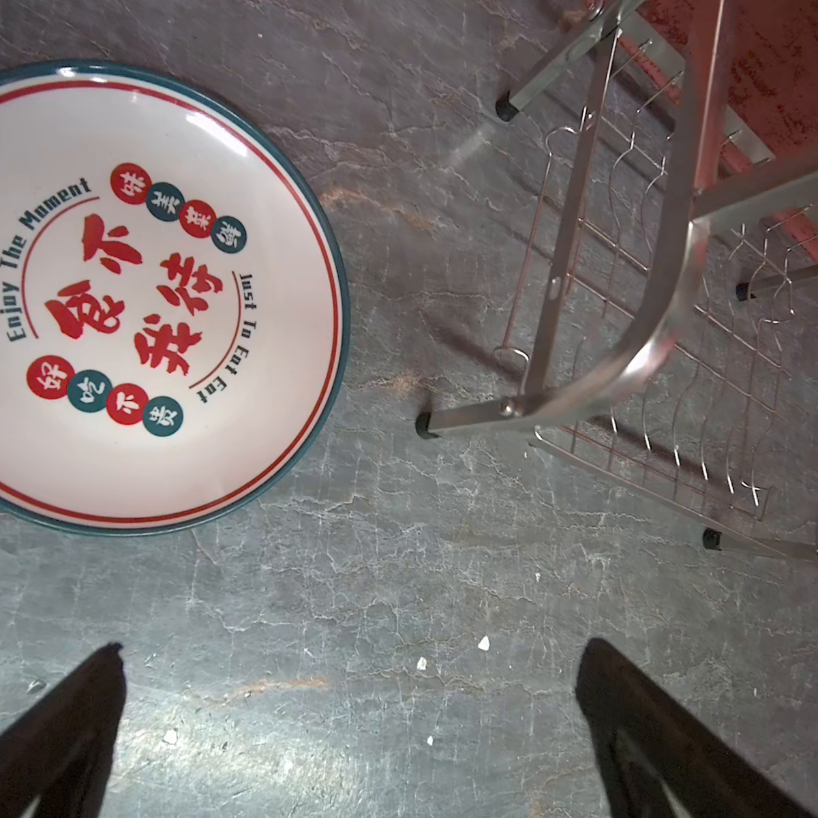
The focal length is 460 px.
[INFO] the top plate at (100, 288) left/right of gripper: left
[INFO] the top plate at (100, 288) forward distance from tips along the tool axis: 149 millimetres
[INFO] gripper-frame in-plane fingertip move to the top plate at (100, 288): 116 millimetres left and 38 millimetres up
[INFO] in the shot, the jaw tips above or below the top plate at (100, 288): below
